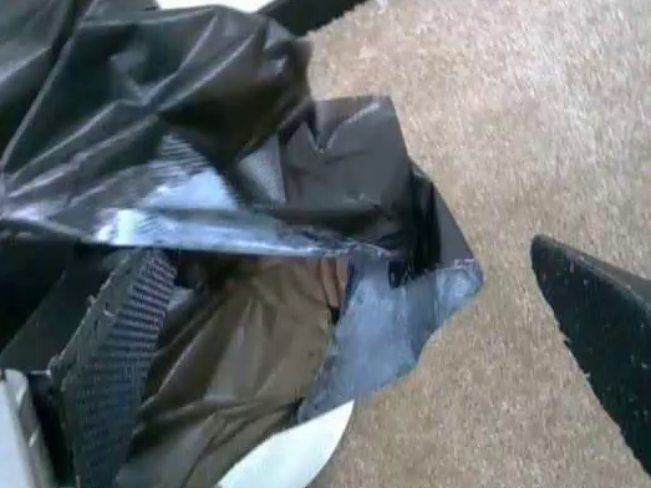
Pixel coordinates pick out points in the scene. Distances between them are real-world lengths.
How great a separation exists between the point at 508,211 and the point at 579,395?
119 mm

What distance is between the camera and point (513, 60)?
397mm

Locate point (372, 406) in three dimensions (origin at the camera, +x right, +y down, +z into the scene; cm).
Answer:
(3.9, 10.2, 34.5)

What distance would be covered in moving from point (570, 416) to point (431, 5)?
33.7cm

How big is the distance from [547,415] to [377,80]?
29.5cm

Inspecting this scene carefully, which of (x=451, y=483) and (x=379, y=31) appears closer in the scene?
(x=451, y=483)

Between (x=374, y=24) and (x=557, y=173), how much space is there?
0.242m

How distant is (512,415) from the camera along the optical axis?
304 mm

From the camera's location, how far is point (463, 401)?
0.319 metres

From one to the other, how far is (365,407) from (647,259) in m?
0.225

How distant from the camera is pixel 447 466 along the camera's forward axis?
309 mm

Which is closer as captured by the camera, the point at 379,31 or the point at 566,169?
the point at 566,169

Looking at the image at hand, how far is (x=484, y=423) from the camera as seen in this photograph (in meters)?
0.309

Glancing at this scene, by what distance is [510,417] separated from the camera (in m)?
0.304

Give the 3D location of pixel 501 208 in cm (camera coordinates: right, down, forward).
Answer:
(15.1, -2.3, 35.7)

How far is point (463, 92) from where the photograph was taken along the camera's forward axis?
0.408 m

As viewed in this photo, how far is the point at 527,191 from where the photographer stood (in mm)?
353

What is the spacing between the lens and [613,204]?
0.324 m

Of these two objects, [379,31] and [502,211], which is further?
[379,31]

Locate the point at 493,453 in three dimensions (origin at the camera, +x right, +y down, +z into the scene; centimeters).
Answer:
(12.1, 11.4, 30.1)

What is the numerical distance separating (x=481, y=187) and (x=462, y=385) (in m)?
0.133
